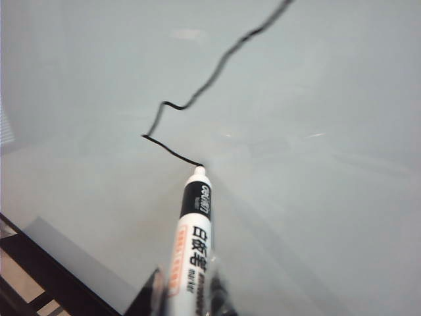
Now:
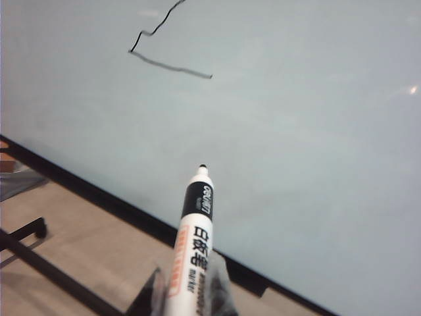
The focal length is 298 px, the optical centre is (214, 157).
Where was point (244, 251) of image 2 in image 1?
out of view
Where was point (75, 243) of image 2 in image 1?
out of view
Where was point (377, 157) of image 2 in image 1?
out of view
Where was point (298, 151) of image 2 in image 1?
out of view
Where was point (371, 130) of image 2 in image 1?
out of view
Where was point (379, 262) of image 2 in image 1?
out of view
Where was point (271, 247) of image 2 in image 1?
out of view
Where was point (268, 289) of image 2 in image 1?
out of view
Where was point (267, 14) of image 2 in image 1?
out of view
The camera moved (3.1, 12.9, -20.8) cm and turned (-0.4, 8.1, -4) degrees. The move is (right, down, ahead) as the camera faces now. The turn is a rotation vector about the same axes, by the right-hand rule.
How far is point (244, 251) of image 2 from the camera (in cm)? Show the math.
Same point in image 1: out of view, so can't triangulate
Estimated depth ≈ 43.1 cm
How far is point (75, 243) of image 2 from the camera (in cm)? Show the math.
Same point in image 1: out of view, so can't triangulate
Estimated depth ≈ 45.4 cm
